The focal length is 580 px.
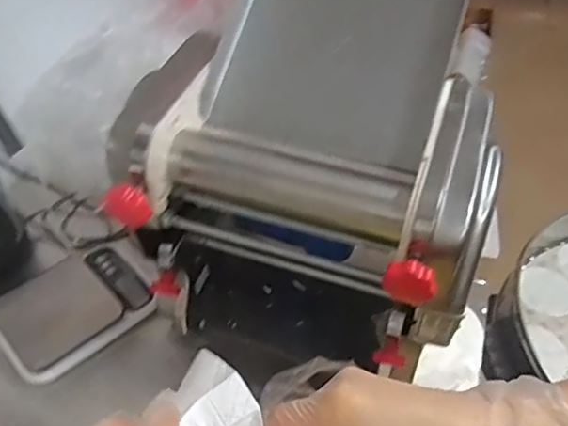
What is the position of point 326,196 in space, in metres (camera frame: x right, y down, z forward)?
(0.041, -0.016, 0.548)

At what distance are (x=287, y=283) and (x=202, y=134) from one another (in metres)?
0.336

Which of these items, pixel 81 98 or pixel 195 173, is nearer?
pixel 195 173

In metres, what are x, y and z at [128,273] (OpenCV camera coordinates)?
(-0.229, 0.089, 0.858)

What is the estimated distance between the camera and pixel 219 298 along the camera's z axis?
820 mm

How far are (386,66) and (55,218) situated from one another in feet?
1.797

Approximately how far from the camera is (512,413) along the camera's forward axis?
29.7 cm

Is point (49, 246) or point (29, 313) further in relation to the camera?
point (49, 246)

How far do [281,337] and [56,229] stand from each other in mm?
388

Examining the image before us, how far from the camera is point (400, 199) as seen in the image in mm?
525

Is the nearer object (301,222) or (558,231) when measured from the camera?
(301,222)

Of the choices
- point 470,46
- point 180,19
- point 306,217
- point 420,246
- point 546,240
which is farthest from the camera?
point 470,46

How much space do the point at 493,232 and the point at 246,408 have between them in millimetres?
1389

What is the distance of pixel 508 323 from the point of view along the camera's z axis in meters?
0.820

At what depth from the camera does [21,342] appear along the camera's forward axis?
0.762 m

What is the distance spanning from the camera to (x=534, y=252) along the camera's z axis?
103.7 cm

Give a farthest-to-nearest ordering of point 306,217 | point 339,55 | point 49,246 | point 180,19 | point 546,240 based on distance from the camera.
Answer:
point 180,19, point 546,240, point 49,246, point 339,55, point 306,217

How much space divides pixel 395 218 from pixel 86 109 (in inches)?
24.77

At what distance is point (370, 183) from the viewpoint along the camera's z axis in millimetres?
536

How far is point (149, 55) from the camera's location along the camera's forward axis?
102.3cm

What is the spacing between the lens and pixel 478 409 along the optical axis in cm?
30.3

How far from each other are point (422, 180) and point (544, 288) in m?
0.550

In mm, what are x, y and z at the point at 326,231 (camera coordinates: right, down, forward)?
(43, 19, 569)
